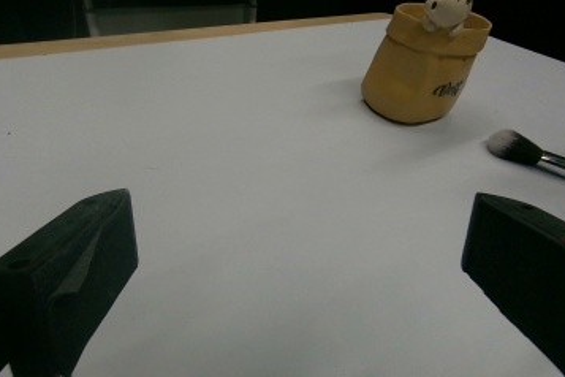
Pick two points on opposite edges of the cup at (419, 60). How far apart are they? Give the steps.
True size ≈ 7.6 cm
Endpoints: (380, 42), (466, 82)
Size in the image = √((466 − 380)² + (82 − 42)²) = 95 px
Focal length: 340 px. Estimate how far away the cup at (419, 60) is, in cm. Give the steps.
Distance = focal length × true size / size in the image = 340 × 7.6 / 95 = 27.2 cm
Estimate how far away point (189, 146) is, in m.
0.239
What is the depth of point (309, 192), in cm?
21.4
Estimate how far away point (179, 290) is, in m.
0.155
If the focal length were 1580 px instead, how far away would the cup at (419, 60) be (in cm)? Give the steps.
Distance = focal length × true size / size in the image = 1580 × 7.6 / 95 = 126.4 cm
